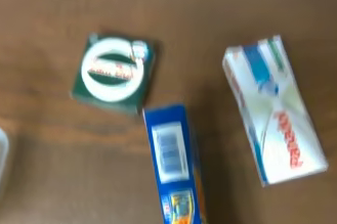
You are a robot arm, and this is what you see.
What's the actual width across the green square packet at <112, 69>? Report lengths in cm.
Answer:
6.4
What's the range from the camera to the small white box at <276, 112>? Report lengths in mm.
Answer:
276
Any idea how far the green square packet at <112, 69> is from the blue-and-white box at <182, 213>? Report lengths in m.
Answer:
0.161
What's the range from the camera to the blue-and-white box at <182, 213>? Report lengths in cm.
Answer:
20.1
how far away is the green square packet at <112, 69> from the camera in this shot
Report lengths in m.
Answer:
0.303
